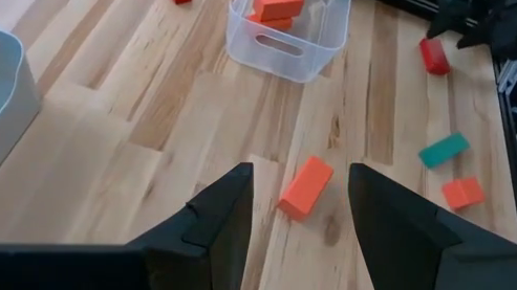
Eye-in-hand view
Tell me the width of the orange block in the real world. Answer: 3.1 cm
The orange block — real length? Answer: 6.8 cm
